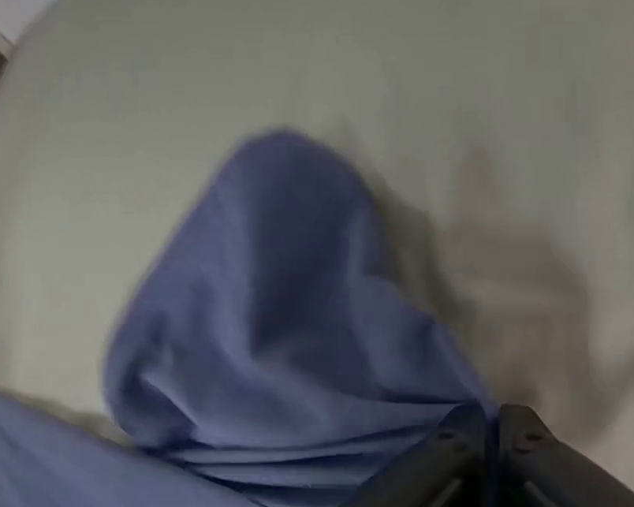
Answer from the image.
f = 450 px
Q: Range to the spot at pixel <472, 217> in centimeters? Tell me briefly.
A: About 14.7cm.
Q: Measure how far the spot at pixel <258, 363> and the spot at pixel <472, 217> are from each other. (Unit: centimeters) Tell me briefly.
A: It's about 9.5cm.
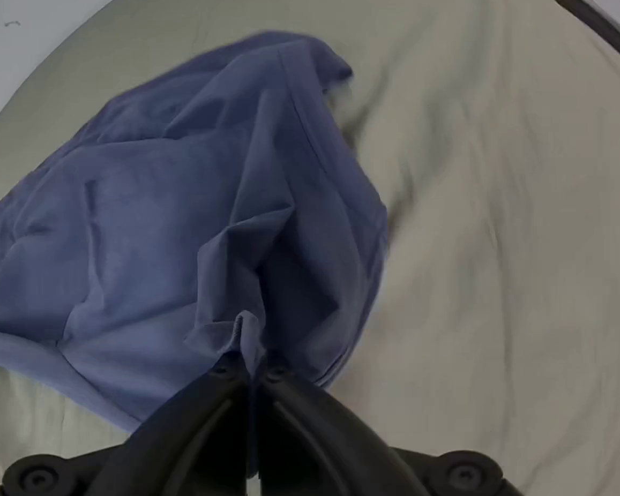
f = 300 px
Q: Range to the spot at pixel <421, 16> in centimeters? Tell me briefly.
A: About 19.1cm.
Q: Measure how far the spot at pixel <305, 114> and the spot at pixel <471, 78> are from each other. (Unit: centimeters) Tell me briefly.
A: It's about 11.6cm.
